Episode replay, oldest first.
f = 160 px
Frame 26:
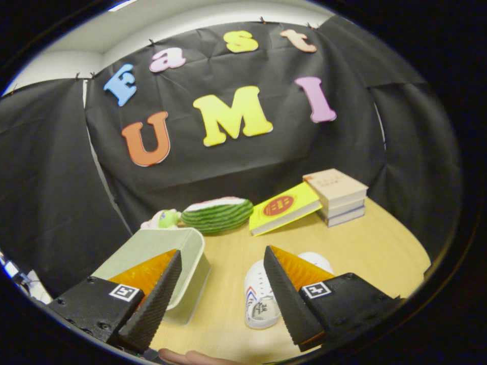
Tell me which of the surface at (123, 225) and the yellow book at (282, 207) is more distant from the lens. surface at (123, 225)
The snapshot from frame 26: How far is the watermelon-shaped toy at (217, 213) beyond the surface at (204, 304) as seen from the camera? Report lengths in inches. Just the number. 12.0
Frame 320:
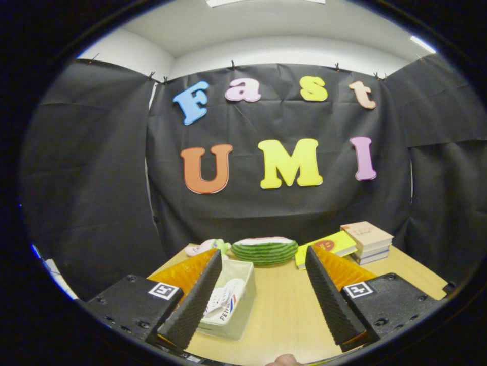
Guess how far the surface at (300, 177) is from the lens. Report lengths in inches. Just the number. 34.1
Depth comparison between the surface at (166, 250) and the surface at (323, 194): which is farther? surface at (166, 250)
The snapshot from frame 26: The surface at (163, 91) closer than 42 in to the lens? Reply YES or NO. YES
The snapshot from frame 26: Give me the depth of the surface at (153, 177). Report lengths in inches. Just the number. 32.7
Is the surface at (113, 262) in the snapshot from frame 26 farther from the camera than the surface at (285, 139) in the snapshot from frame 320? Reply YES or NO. NO
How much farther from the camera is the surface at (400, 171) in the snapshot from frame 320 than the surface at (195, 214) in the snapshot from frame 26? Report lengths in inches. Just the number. 5.5
